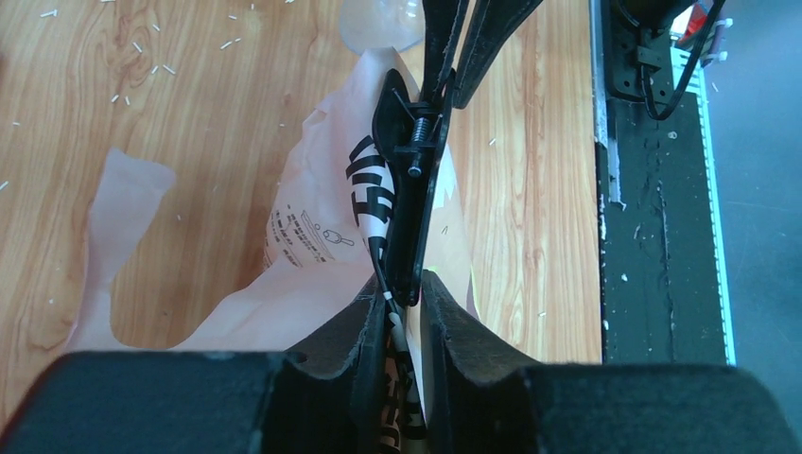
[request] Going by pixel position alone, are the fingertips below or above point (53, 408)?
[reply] above
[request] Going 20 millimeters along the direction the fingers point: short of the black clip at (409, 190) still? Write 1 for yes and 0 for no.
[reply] 0
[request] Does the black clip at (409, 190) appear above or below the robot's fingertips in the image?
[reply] above
